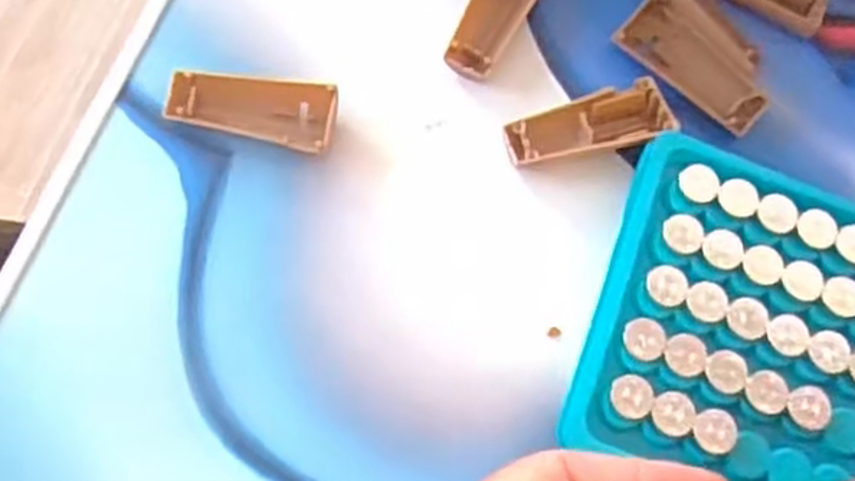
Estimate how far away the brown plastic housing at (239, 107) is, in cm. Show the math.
Edge pixels: (165, 104), (335, 120)
Real size: about 5.1 cm
Apparent size = sqrt((335 - 165)^2 + (120 - 104)^2) = 171 px
Focal length: about 970 px
Depth = focal length * real size / apparent size = 970 * 5.1 / 171 = 28.9 cm
